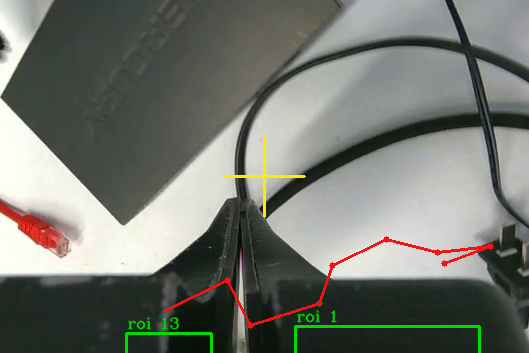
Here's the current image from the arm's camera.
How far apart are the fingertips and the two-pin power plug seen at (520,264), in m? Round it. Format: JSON {"answer_m": 0.13}
